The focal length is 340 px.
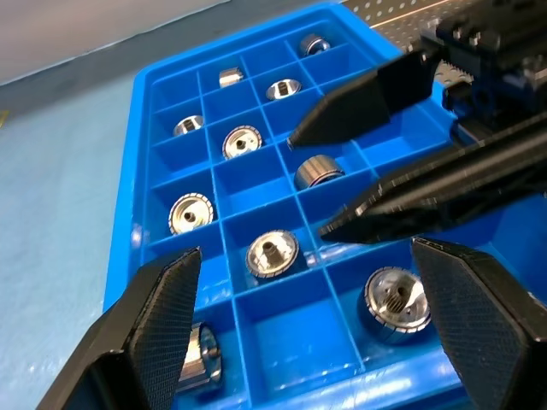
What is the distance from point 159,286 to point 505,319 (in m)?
0.072

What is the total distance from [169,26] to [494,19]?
0.573m

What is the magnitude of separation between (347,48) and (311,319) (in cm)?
25.4

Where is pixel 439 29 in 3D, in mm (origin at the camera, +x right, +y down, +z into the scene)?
(68, -72, 133)

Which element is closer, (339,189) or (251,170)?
(339,189)

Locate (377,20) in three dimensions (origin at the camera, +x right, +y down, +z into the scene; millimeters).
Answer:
(122, -217, 382)

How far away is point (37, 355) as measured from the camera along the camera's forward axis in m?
0.236

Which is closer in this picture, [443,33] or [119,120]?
[443,33]

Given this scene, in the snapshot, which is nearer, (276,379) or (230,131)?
(276,379)

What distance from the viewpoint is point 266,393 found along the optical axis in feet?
0.557

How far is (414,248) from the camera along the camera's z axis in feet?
0.328

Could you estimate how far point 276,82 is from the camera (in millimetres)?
323

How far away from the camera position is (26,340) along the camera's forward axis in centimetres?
24.6

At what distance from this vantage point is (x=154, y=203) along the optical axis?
0.244m

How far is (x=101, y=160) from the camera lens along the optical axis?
370 millimetres

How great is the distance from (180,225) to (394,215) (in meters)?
0.172

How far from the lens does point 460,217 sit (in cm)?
10.1

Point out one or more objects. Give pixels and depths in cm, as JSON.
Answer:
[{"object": "rollers", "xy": [272, 252], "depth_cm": 20.6}]
